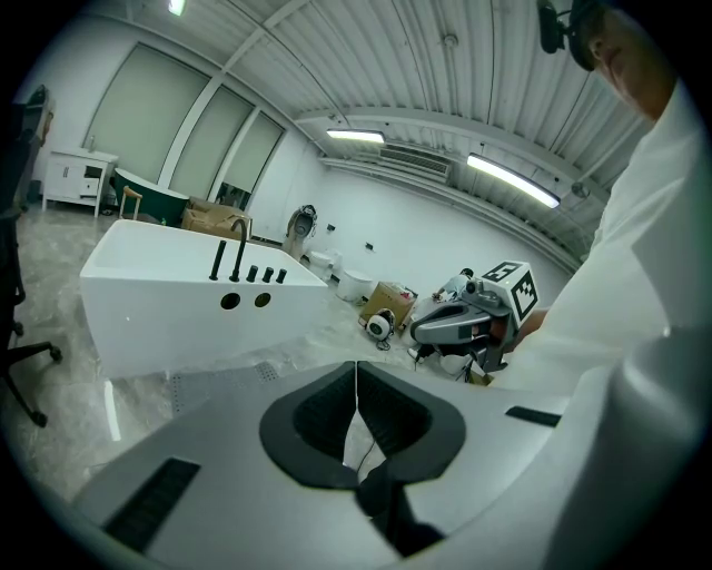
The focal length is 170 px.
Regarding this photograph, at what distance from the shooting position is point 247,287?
0.798 m

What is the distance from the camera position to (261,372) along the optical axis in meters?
0.900

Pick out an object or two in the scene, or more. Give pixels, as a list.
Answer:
- mat (224, 384)

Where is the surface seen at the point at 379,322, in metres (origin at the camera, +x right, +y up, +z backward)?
(0.295, -0.484, -1.998)

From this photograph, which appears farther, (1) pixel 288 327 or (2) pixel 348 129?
(2) pixel 348 129

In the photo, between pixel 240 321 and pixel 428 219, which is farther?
pixel 428 219

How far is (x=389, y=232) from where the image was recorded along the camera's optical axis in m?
3.272

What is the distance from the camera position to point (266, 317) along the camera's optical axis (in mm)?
1016

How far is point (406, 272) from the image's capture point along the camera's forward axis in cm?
312.3

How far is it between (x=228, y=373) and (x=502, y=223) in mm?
3905

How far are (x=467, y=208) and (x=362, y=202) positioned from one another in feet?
7.107

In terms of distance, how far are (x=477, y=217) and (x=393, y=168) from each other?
178.5 centimetres

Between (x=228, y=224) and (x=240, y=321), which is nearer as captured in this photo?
(x=240, y=321)

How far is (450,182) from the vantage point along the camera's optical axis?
2504mm

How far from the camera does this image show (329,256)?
3.376m

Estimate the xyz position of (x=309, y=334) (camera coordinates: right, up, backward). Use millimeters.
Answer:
(-451, -514, -1588)

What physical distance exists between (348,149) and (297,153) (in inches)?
46.05

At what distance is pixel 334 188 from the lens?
12.701ft
